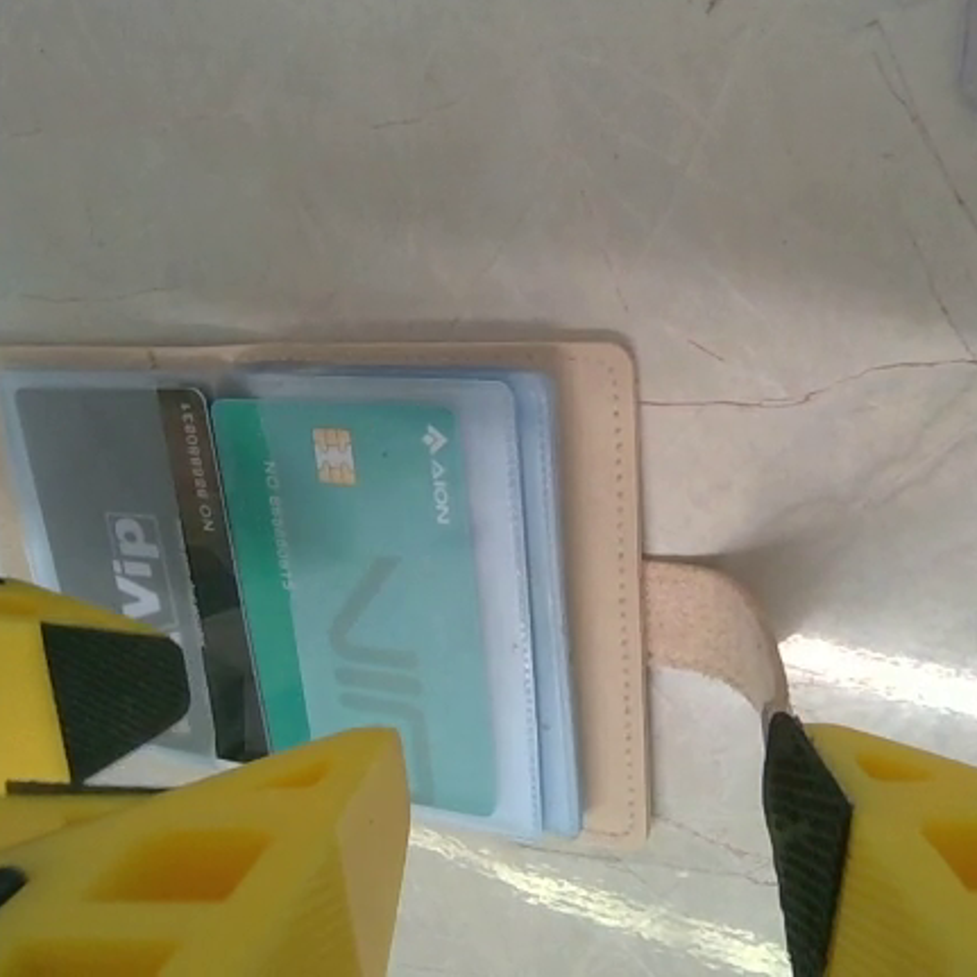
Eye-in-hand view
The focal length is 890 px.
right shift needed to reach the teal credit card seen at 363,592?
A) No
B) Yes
A)
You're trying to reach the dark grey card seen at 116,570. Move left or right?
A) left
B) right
A)
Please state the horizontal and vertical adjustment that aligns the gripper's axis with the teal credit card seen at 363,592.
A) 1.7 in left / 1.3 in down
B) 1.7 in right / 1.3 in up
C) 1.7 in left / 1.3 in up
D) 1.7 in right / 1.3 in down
A)
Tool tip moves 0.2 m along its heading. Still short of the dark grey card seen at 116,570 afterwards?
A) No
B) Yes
A)
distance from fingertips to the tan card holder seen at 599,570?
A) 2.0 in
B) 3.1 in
B)
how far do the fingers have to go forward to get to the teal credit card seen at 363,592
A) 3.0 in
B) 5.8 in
A)
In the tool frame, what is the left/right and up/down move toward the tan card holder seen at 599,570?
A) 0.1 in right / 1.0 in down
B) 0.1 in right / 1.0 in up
A)
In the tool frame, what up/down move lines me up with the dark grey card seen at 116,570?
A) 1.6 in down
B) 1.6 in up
A)
